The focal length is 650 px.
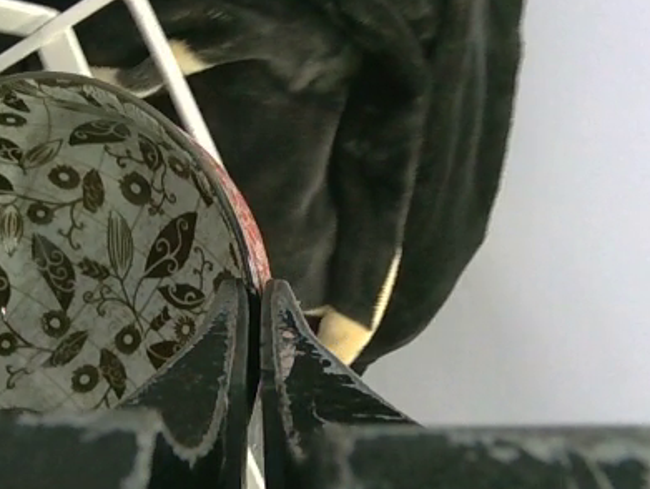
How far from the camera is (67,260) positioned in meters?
0.186

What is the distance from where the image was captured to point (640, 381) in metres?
0.537

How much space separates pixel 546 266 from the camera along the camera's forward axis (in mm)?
531

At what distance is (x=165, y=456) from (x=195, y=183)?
13.5 centimetres

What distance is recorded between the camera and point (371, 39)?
0.943 feet

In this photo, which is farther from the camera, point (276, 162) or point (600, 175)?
point (600, 175)

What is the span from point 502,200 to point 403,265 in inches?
8.49

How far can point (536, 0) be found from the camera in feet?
1.574

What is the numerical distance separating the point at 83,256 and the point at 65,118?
42 mm

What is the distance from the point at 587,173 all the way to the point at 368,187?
0.846 ft

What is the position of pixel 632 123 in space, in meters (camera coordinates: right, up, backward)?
(0.223, 0.088, -0.487)

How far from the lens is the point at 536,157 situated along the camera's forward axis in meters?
0.509

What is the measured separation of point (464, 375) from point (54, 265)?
44.7cm

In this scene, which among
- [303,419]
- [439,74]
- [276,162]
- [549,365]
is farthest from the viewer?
[549,365]

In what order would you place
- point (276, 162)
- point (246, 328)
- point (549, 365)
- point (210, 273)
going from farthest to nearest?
point (549, 365) → point (276, 162) → point (210, 273) → point (246, 328)

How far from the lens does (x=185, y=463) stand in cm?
4.1

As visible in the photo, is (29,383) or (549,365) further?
(549,365)

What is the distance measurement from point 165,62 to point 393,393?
0.456 meters

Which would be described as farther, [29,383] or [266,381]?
[29,383]

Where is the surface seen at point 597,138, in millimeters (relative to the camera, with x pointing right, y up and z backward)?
(201, 79, -496)

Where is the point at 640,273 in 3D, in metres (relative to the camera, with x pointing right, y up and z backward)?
(0.238, -0.021, -0.515)

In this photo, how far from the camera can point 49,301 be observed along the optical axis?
0.616 ft

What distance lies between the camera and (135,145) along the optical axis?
0.551 feet
